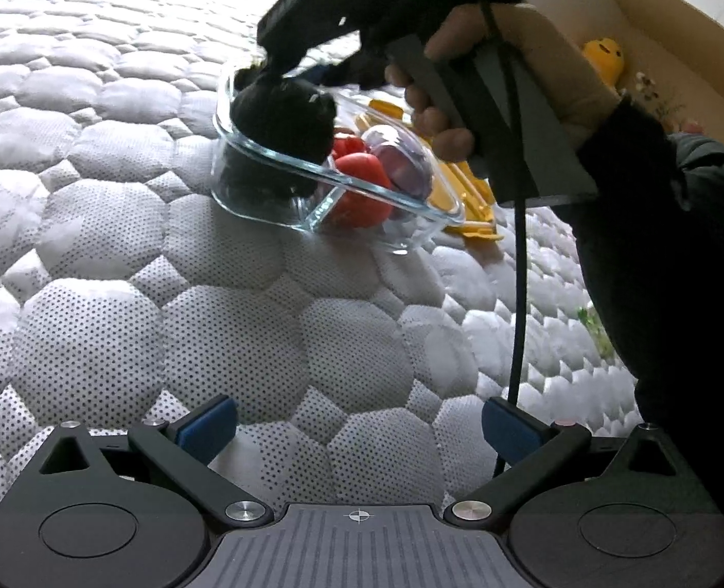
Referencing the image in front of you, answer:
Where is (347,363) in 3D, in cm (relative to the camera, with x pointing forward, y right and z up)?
(20.4, -0.8, -3.7)

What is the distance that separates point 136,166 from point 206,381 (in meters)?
0.143

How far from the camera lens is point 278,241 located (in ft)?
0.755

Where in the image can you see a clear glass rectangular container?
[265,157]

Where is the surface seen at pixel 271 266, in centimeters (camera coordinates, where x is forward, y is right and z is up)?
(21.6, -5.2, 1.6)

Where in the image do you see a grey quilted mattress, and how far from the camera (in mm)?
[101,255], 155 mm

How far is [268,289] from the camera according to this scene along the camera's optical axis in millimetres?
206

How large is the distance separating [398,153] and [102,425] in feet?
0.852

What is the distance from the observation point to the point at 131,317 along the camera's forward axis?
147 mm

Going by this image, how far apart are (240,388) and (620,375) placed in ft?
1.712

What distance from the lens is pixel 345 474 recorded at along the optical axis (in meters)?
0.166

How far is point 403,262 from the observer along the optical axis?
0.293 meters

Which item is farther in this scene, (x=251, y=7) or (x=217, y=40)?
(x=251, y=7)

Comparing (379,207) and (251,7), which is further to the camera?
(251,7)

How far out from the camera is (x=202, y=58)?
1.052ft

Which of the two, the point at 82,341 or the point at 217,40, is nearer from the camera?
the point at 82,341

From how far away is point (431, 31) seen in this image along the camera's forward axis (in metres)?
0.147

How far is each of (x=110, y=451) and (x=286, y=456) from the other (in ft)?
0.293

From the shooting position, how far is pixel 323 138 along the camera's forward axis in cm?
21.4
